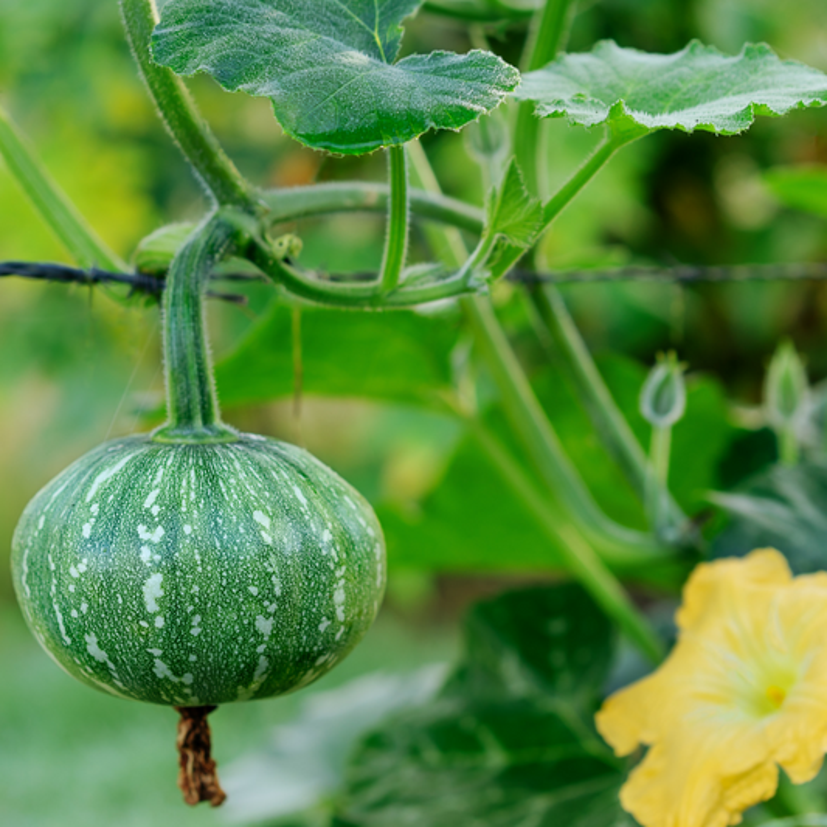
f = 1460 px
The thick green stalk near (529,407) is approximately 1.2 centimetres in width.
The camera sees the green pumpkin at a depth of 40.2 centimetres.
In actual size, the bigger of the green pumpkin and the hairy stem near (193,339) is the green pumpkin.
At its longest, the flower bud on stalk near (661,422) measures roughly 6.5 centimetres.
